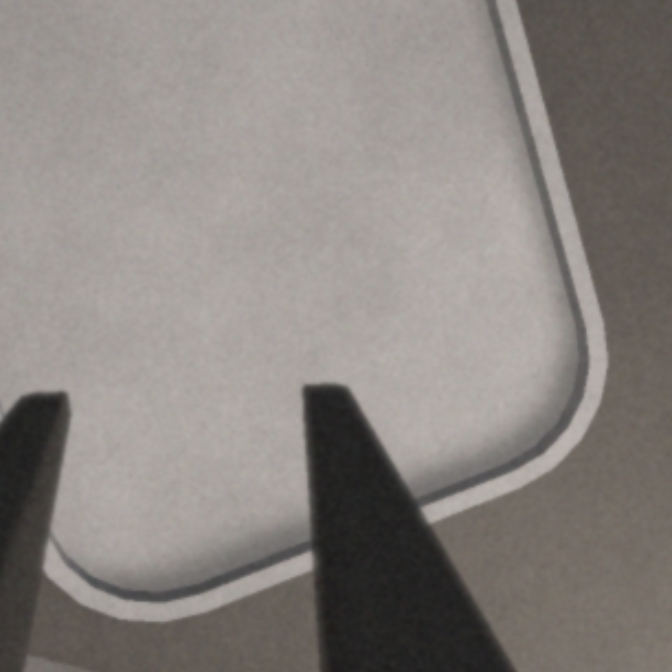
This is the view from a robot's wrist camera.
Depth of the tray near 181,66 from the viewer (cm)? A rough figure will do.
27cm
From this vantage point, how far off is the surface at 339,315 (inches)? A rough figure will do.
12in
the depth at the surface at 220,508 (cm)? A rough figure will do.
30cm
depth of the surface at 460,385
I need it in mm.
308mm
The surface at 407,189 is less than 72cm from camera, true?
Yes
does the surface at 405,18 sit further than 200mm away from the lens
Yes
